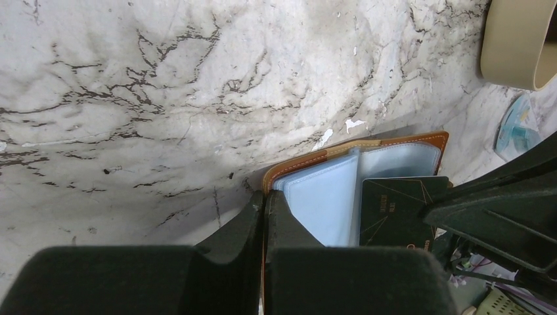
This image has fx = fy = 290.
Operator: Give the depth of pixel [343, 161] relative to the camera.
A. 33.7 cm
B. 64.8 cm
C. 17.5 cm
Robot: C
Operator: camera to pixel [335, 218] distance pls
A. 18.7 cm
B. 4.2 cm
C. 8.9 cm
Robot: A
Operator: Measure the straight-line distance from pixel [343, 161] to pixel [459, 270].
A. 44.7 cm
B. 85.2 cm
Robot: A
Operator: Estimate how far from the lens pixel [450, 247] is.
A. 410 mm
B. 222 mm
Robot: A
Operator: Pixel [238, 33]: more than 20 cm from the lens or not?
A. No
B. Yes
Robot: A
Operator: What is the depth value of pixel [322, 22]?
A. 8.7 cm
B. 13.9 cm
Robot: B
